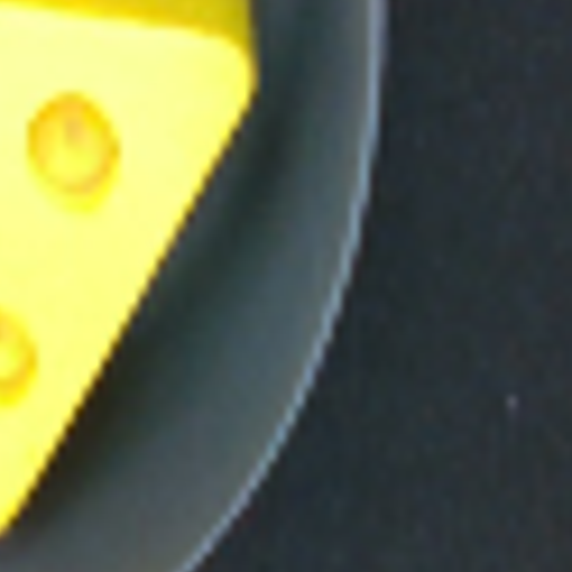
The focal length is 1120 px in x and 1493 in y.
[request] What distance separates point (41, 539) from the camera?
[reply] 13.7 cm
[request] checking depth order, point (272, 253) or point (484, 207) nearer the camera?
[reply] Point (272, 253)
[request] Find the depth of point (438, 4).
[reply] 14.2 cm
[request] From this vantage point, how far off is point (23, 512)?
[reply] 13.9 cm
[request] ok so point (567, 124) and point (133, 133), which one is further away from the camera in this shot
[reply] Point (567, 124)
[request] Any idea how far point (438, 4) is from point (23, 512)?
[reply] 7.0 cm
[request] How far does point (133, 133) sit from point (567, 124)?
[reply] 6.1 cm
[request] Can you estimate how far point (41, 539) is from point (272, 253)?
[reply] 4.0 cm
